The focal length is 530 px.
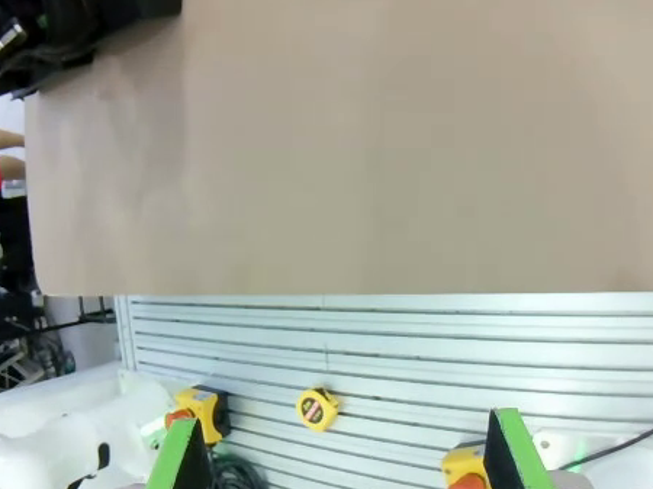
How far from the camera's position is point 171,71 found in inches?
25.87

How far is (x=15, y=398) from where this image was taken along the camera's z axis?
1682 mm

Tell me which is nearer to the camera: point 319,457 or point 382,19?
point 382,19

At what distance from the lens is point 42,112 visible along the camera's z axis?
87.7 centimetres

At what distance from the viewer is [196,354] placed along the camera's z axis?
889mm

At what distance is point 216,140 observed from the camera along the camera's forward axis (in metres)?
0.62

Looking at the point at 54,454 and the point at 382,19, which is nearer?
the point at 382,19

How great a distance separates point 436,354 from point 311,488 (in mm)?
328

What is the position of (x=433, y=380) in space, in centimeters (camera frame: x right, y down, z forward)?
(13.4, 17.0, 63.7)

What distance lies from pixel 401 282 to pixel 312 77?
229 mm

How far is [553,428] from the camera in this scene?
548 millimetres

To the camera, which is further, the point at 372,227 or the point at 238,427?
the point at 238,427

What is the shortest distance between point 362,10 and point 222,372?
24.12 inches

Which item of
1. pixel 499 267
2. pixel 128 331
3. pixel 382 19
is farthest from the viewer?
pixel 128 331

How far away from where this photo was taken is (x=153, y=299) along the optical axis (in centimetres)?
95.0

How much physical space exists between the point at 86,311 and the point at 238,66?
7.140ft

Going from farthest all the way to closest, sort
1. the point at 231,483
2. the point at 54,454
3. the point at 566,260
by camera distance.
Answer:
the point at 231,483 → the point at 54,454 → the point at 566,260

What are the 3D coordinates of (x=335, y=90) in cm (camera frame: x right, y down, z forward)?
(0.9, -15.6, 51.9)

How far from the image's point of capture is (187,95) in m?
0.64

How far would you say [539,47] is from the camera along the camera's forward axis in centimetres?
40.1

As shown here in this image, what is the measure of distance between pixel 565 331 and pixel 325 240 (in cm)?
28.2

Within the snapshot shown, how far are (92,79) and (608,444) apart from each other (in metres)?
0.90

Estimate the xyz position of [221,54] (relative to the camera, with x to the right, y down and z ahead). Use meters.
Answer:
(-0.127, -0.230, 0.603)
